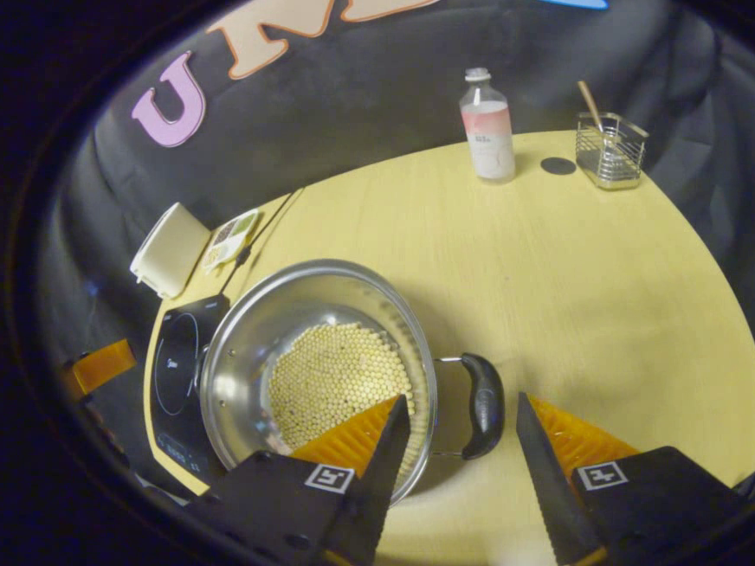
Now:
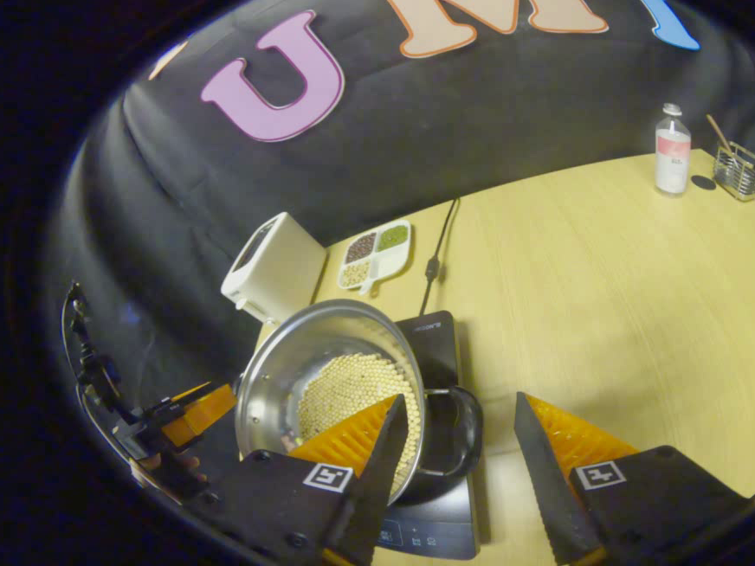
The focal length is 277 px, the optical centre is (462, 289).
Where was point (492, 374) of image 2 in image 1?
[489, 343]
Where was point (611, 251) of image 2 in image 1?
[605, 226]
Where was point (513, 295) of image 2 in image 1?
[507, 262]
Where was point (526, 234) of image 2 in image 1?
[518, 202]
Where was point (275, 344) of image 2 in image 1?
[244, 312]
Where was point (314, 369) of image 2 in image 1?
[285, 342]
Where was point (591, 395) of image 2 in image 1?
[593, 367]
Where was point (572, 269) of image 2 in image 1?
[567, 240]
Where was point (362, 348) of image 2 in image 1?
[340, 316]
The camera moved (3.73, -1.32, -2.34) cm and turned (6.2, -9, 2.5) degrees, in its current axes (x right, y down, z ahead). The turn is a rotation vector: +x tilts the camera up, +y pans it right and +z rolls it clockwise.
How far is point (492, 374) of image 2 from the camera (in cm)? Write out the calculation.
In image 1: (489, 343)
Lens distortion: too large to triangulate
Estimated depth ≈ 26.2 cm
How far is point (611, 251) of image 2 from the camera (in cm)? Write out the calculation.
In image 1: (605, 226)
Lens distortion: too large to triangulate
Estimated depth ≈ 30.8 cm
